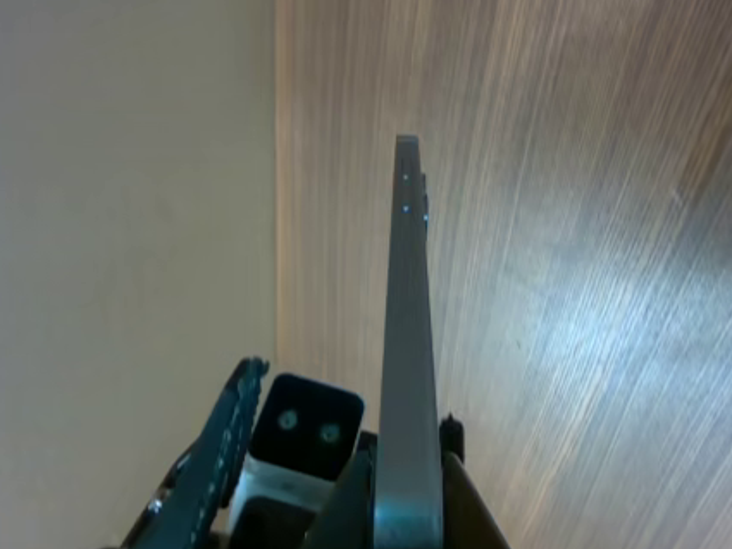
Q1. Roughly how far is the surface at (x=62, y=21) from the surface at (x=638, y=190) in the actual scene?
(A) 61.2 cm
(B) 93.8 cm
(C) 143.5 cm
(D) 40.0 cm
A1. D

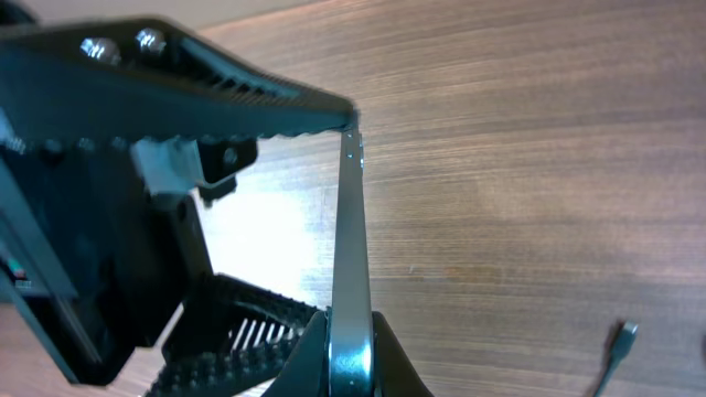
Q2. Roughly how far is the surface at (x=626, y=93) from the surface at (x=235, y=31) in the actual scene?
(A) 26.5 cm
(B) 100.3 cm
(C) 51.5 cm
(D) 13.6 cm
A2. C

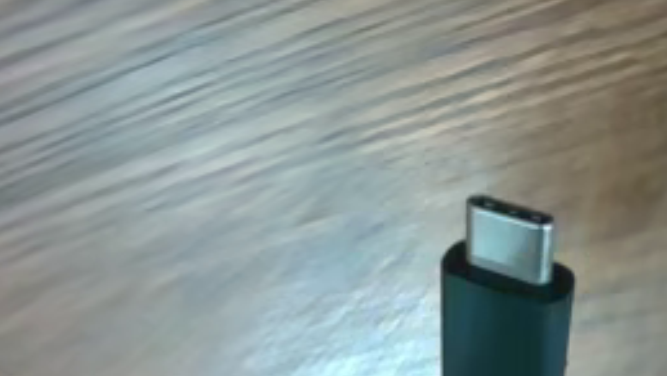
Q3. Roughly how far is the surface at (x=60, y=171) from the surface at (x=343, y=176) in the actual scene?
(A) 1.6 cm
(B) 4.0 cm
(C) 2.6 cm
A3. B

